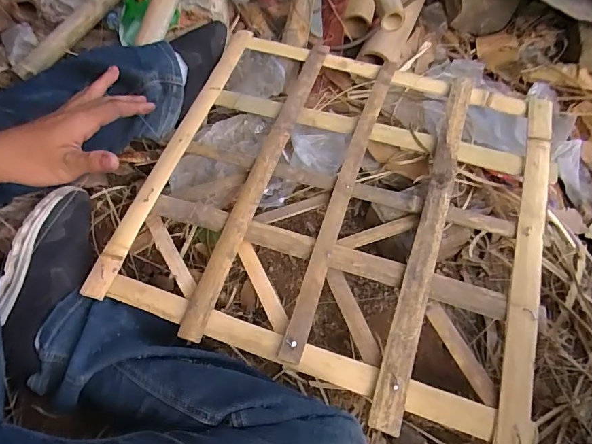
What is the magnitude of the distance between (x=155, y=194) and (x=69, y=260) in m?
0.14

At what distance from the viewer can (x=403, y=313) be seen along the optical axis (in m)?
0.49

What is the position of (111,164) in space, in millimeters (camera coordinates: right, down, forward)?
(-161, -50, 358)

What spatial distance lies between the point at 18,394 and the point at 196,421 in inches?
10.50

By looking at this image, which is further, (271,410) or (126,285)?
(126,285)

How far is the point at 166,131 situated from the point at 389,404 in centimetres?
49.9

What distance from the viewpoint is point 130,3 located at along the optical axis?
0.80 m

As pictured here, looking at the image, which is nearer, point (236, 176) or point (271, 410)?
point (271, 410)

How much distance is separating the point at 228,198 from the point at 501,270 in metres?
0.40

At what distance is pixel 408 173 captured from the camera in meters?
0.66

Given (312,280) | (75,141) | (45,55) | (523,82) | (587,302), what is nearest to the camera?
(75,141)

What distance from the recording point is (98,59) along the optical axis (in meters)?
0.64

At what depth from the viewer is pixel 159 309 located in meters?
0.51

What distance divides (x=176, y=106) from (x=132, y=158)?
109 millimetres

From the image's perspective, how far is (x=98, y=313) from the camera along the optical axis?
1.649ft

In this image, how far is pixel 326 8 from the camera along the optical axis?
3.052 ft

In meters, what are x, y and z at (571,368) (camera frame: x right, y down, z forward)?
(0.333, 0.178, 0.546)

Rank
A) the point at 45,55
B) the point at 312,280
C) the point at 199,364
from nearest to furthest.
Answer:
1. the point at 199,364
2. the point at 312,280
3. the point at 45,55

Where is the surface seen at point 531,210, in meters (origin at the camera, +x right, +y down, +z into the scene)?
(0.296, -0.014, 0.569)

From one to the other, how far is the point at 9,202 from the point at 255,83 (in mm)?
454

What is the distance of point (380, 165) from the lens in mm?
669

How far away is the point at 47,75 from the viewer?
24.38 inches

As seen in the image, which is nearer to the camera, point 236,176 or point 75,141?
point 75,141
